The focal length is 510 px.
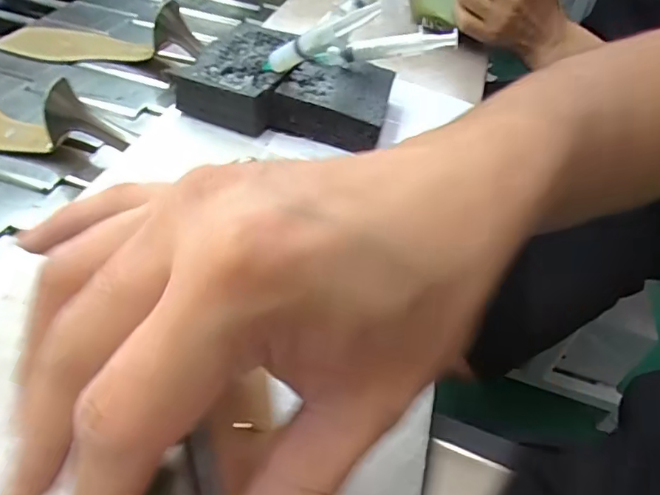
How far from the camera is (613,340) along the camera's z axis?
93.6 centimetres

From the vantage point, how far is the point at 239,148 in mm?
399

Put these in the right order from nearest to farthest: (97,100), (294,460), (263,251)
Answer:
(263,251) → (294,460) → (97,100)

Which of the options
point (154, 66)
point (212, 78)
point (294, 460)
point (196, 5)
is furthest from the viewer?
point (196, 5)

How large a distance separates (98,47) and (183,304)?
0.606m

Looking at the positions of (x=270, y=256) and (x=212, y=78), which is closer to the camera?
(x=270, y=256)

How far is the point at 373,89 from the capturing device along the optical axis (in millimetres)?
421

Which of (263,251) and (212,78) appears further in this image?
(212,78)

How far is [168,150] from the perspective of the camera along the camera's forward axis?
41.2 cm

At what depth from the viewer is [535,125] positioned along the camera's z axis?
17.8 centimetres

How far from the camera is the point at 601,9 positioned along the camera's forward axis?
2.441ft

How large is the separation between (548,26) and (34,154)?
534 millimetres

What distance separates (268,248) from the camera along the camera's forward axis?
10.8 cm

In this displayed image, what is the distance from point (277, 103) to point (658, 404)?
0.360 m

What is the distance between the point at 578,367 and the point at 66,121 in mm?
982

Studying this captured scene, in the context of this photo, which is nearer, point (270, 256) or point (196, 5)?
point (270, 256)

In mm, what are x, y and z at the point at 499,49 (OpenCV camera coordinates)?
(185, -216, 557)

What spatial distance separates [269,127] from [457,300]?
0.307 m

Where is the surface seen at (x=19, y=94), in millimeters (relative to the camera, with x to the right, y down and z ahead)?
(-319, -158, 526)

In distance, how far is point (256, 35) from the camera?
1.537ft

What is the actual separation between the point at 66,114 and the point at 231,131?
0.143 m

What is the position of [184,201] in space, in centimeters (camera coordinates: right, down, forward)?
(-3.5, -1.1, 12.4)

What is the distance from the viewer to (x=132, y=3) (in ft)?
2.452
